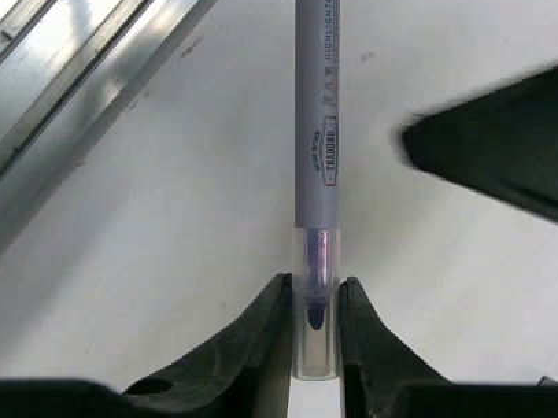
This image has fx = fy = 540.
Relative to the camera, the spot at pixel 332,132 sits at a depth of 134 millimeters.
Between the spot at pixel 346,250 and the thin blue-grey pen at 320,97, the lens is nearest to the thin blue-grey pen at 320,97.
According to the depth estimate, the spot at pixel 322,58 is 132 millimeters from the camera.
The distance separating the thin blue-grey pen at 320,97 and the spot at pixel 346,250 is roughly 215 millimeters.
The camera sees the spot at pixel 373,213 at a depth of 341 millimeters.
